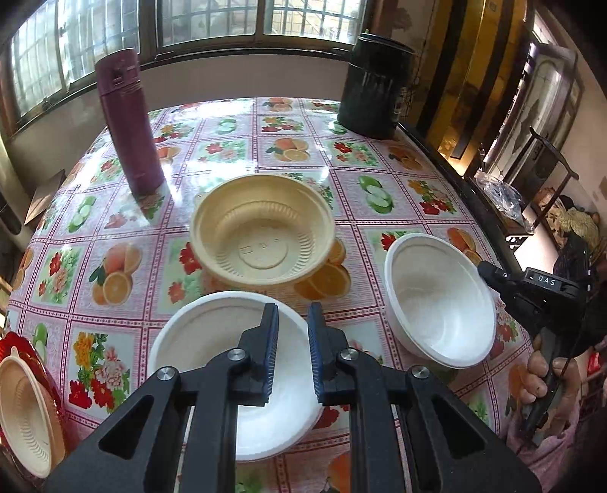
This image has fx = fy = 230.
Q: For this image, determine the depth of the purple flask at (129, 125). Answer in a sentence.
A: The purple flask at (129, 125) lies at roughly 0.219m from the camera.
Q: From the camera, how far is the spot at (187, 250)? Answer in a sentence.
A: The spot at (187, 250) sits 0.253m from the camera.
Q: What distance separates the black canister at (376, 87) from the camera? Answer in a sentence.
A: Seen from the camera, the black canister at (376, 87) lies at a depth of 0.383m.
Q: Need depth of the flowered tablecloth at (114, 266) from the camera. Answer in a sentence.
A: The z-distance from the camera to the flowered tablecloth at (114, 266) is 0.229m.
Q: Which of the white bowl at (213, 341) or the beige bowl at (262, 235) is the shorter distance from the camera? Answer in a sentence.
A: The nearer to the camera, of the white bowl at (213, 341) and the beige bowl at (262, 235), is the white bowl.
